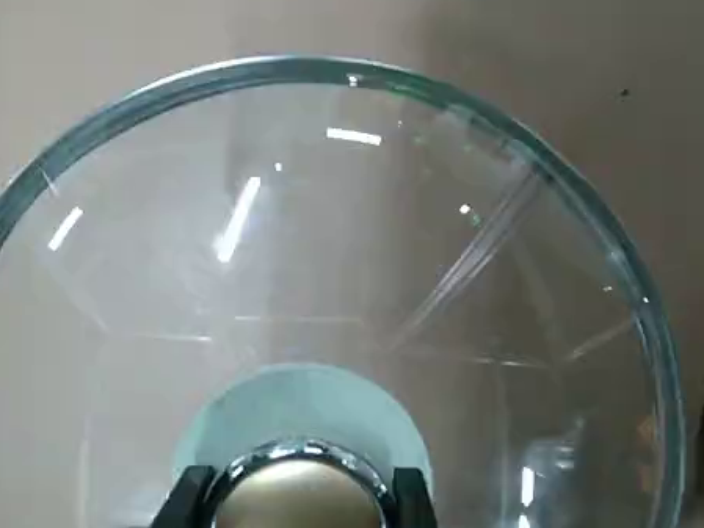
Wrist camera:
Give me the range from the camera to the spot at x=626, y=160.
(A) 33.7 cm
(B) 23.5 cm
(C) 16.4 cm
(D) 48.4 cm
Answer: (A) 33.7 cm
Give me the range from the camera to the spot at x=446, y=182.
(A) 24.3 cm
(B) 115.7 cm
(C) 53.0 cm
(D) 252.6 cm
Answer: (A) 24.3 cm
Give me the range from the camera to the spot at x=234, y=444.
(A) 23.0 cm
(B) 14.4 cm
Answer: (B) 14.4 cm
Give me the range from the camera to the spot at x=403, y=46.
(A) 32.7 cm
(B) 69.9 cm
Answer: (A) 32.7 cm
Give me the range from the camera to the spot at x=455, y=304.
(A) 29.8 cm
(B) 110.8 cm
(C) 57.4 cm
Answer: (A) 29.8 cm
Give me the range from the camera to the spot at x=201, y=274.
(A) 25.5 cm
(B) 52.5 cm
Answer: (A) 25.5 cm
